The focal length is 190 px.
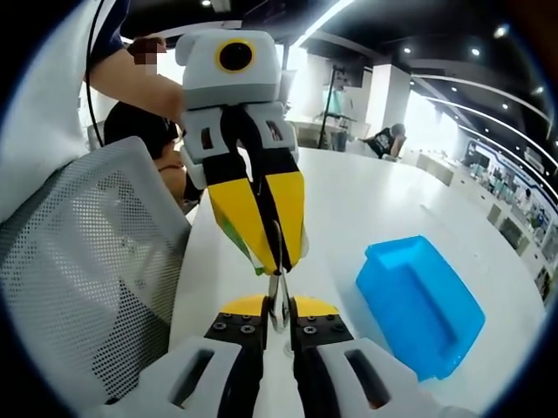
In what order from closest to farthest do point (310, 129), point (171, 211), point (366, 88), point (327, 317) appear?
1. point (327, 317)
2. point (171, 211)
3. point (310, 129)
4. point (366, 88)

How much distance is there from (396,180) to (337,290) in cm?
56.6

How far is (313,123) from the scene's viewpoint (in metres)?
2.084

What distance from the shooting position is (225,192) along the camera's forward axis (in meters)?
0.089

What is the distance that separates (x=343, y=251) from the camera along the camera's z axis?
246 mm

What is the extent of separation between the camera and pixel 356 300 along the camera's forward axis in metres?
0.178

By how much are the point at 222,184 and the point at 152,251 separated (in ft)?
0.544

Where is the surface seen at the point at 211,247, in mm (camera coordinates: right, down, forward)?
(-89, 44, 224)

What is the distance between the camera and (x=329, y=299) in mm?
180

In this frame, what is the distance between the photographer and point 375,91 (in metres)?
3.101

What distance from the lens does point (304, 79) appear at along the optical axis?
3.168 metres

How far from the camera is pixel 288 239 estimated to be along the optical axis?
88 millimetres

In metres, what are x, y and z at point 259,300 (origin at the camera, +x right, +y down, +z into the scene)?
(-0.012, 0.051, 0.098)

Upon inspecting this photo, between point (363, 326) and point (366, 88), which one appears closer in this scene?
point (363, 326)

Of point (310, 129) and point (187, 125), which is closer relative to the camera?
point (187, 125)

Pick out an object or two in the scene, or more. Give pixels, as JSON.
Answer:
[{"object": "tweezers", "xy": [276, 300]}]

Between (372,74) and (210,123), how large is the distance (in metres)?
4.879

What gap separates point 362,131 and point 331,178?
3.162 meters
